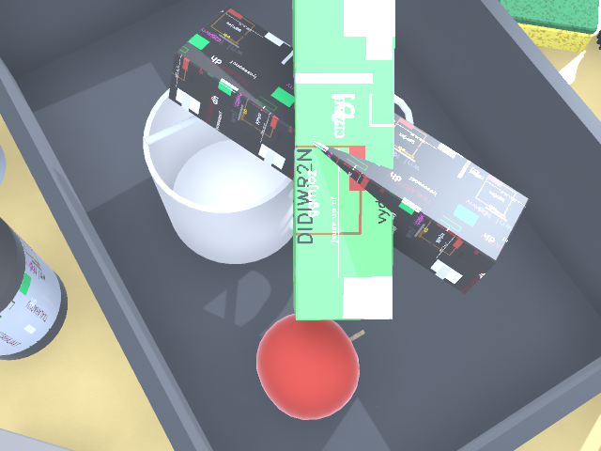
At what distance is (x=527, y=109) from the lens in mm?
419

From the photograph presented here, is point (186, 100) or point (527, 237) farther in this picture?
point (527, 237)

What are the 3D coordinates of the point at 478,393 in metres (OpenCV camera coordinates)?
(0.106, 0.100, 0.445)

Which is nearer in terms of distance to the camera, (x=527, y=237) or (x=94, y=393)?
(x=94, y=393)

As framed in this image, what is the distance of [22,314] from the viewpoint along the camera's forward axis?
40.5 centimetres

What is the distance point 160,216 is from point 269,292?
0.089m

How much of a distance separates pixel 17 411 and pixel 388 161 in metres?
0.266

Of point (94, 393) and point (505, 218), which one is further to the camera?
point (94, 393)

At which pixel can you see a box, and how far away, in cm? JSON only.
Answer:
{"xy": [422, 180], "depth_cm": 36.4}

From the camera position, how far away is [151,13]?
0.542 m

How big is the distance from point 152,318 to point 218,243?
0.218 ft

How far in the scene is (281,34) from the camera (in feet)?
1.762

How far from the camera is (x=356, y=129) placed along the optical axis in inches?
14.21

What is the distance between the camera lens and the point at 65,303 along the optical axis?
1.514 ft

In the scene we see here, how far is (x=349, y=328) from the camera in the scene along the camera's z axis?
1.505ft

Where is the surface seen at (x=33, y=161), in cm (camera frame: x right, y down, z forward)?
(-13.3, -3.2, 37.0)

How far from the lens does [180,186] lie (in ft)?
1.604

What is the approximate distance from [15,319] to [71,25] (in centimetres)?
21.5
